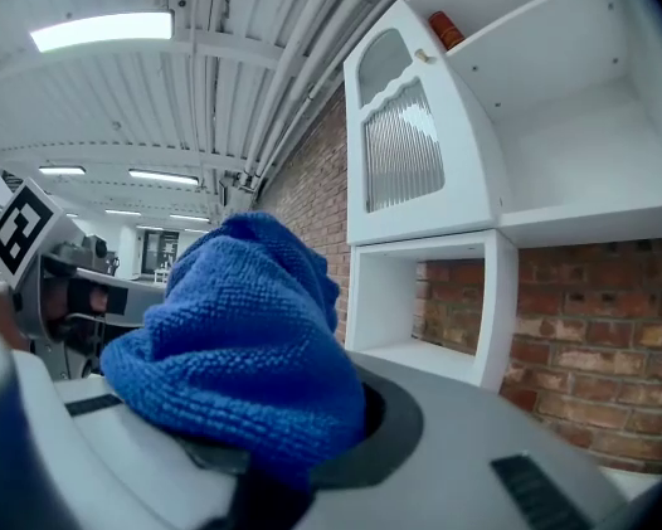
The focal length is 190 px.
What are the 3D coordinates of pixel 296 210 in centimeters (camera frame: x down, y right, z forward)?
(-49.6, -31.1, 167.8)

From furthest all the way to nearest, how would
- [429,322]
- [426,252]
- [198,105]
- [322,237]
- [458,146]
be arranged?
[198,105], [322,237], [429,322], [426,252], [458,146]

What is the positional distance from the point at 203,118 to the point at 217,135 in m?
0.414

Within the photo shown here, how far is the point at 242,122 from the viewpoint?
186.6cm

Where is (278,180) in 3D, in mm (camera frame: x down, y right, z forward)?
(-1124, -675, 2324)

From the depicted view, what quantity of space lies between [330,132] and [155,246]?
3705mm

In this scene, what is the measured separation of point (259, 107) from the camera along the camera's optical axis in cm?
166.2

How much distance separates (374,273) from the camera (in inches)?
18.27

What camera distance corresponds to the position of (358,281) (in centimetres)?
43.9

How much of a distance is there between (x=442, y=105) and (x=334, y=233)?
0.903m

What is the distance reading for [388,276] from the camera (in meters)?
0.491

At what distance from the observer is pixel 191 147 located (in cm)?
215.7

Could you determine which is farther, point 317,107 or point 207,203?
point 207,203

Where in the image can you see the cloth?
[242,351]

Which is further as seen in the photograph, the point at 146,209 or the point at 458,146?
the point at 146,209

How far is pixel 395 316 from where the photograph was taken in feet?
1.680

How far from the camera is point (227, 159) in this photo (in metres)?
2.500

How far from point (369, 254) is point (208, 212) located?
11.441 ft
